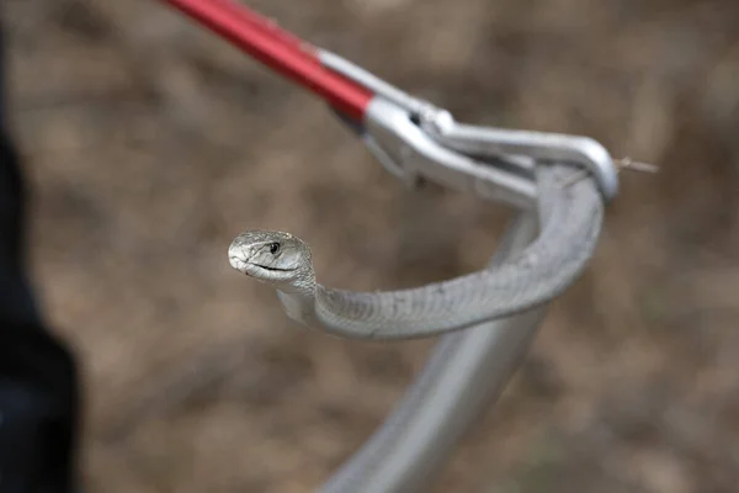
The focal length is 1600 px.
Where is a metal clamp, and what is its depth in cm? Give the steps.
Location: (466, 144)
Edges: (320, 61), (616, 191)
Size in the image = sqrt((616 - 320)**2 + (191 - 61)**2) = 323 px
Physical size ~ 16.3 cm
Distance = focal length * physical size / size in the image = 1600 * 16.3 / 323 = 80.7 cm
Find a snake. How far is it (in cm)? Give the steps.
Location: (446, 296)
Edges: (232, 266), (594, 244)
Size in the image = sqrt((594 - 232)**2 + (266 - 244)**2) = 363 px
Physical size ~ 15.1 cm
Distance = focal length * physical size / size in the image = 1600 * 15.1 / 363 = 66.6 cm
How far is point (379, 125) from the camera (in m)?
0.837
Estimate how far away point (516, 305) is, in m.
0.681
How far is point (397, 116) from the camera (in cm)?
83.1
